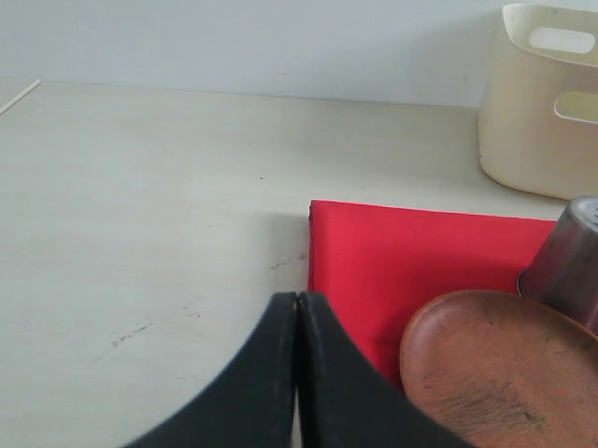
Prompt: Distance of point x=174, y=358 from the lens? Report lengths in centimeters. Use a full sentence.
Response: From the lens, point x=174, y=358 is about 30.7 cm away.

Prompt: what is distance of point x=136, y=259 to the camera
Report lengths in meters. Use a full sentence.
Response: From the viewpoint of this photo, point x=136, y=259 is 0.383 m away.

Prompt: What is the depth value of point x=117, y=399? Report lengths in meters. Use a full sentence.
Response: Along the camera's viewing axis, point x=117, y=399 is 0.283 m out.

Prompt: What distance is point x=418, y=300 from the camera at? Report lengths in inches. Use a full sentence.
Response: The camera is separated from point x=418, y=300 by 13.6 in.

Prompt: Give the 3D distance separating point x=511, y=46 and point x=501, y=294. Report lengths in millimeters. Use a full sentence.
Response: A straight line from point x=511, y=46 to point x=501, y=294 would be 267 mm long.

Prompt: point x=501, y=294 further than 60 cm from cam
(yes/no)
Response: No

